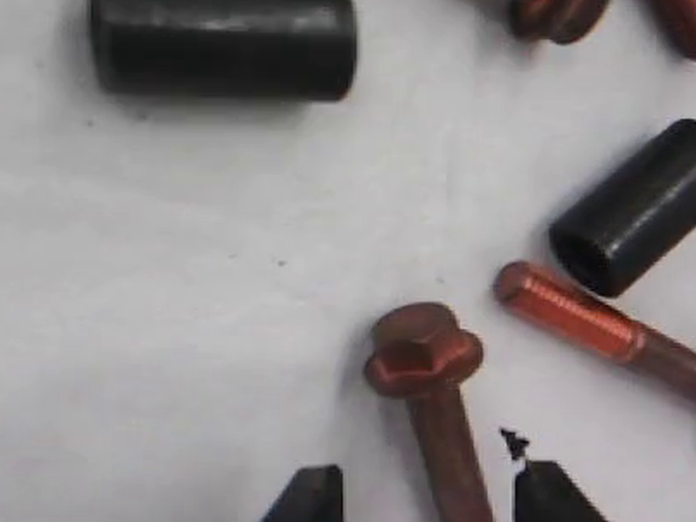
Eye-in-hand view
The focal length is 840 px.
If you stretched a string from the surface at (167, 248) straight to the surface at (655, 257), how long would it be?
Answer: about 8.8 centimetres
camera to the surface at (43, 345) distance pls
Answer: about 13.6 centimetres
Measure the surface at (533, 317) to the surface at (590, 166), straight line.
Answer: about 3.4 centimetres
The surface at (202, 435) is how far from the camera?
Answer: about 14.8 centimetres
